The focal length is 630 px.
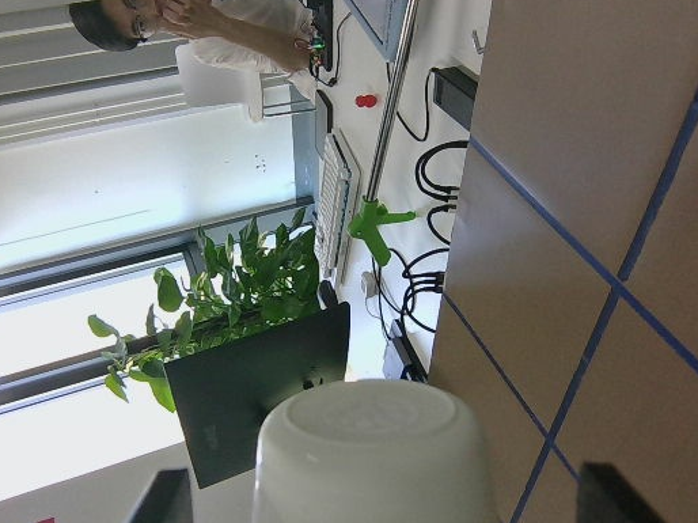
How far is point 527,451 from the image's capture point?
0.75 meters

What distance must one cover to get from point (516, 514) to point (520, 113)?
52.9 cm

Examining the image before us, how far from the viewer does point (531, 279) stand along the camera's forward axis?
64.4 cm

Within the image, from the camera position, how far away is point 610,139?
490 mm

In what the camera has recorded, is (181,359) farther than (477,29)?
Yes

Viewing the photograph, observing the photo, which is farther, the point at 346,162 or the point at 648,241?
the point at 346,162

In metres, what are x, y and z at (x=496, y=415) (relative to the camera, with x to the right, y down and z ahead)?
(0.186, 0.194, 0.802)

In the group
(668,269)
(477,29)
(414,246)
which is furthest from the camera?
(414,246)

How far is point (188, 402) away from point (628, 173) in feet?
2.63

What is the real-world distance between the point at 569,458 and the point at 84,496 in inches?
92.62

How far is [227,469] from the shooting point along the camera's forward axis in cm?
125.7

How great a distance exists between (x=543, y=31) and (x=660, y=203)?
174 mm

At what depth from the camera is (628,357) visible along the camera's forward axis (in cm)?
53.9

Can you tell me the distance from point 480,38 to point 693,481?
0.51 metres

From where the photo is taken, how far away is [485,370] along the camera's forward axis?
79.7 centimetres

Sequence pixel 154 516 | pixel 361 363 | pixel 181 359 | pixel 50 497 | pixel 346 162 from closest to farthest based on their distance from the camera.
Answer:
1. pixel 154 516
2. pixel 181 359
3. pixel 346 162
4. pixel 361 363
5. pixel 50 497

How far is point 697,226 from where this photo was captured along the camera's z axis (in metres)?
0.43

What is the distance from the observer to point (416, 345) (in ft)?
3.78

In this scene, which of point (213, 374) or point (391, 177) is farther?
point (391, 177)

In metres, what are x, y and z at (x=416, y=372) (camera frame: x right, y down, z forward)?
(0.125, 0.207, 1.177)

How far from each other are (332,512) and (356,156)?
1115mm

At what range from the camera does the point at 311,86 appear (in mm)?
1488

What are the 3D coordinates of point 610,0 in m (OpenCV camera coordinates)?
(0.188, -0.188, 0.451)
